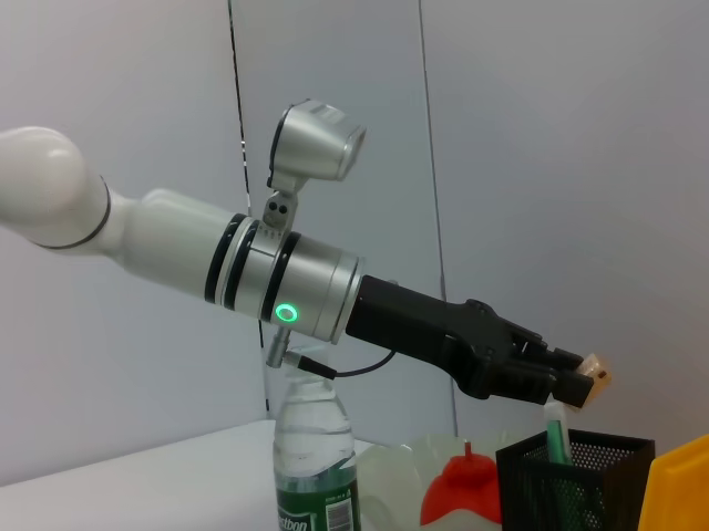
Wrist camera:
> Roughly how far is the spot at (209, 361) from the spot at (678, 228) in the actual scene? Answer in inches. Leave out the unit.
27.6
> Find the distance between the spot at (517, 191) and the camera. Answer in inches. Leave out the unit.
26.1
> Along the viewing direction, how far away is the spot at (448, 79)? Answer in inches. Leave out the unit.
28.4
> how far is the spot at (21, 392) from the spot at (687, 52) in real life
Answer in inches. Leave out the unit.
32.7
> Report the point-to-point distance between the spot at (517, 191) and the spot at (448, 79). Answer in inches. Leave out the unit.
6.0
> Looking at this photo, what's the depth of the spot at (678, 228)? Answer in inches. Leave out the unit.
21.5
